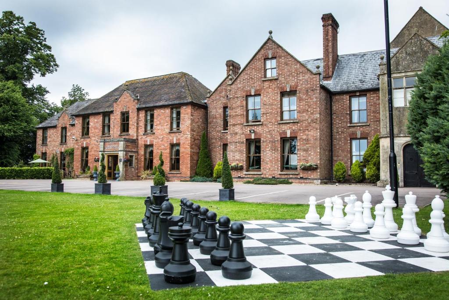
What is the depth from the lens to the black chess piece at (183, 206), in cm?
531.6
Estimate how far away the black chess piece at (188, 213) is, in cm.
494.1
